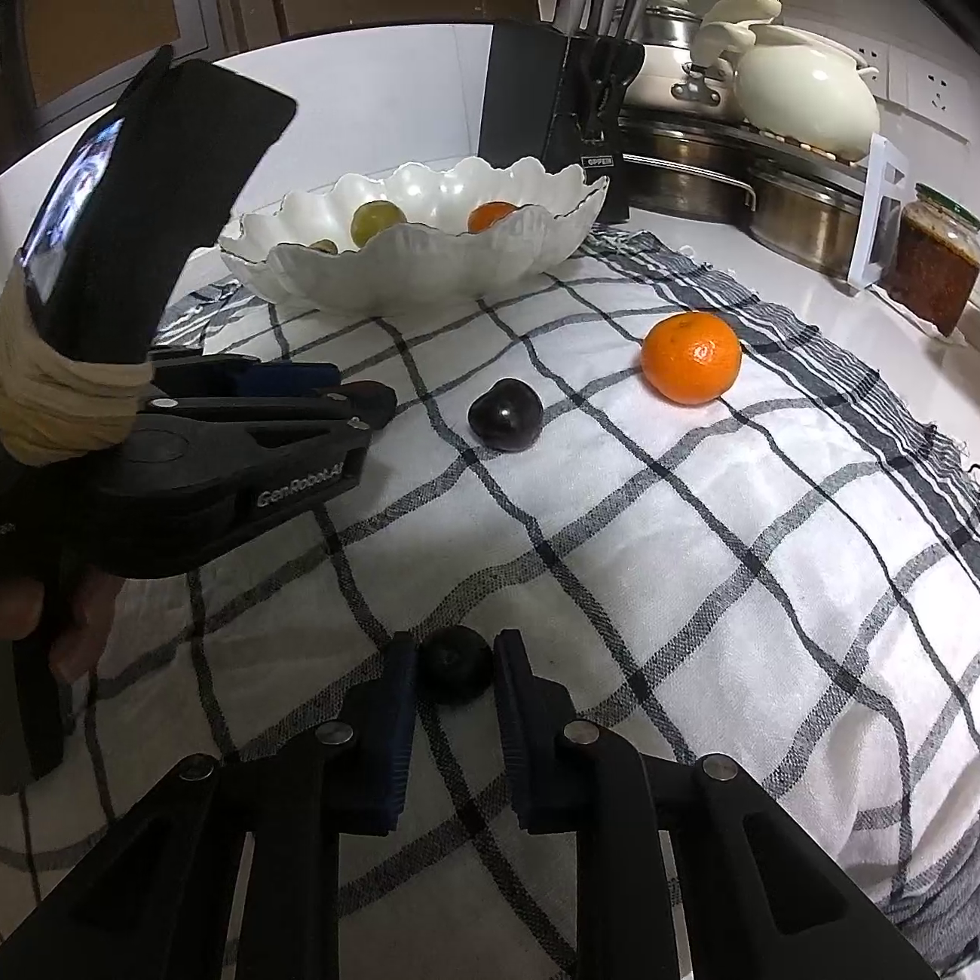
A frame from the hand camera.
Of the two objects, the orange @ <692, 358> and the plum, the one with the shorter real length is the plum.
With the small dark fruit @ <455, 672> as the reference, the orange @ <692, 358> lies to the right in the picture.
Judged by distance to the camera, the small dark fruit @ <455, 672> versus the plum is closer.
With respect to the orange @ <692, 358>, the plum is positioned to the left in the frame.
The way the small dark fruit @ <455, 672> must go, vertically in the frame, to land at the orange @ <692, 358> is up.
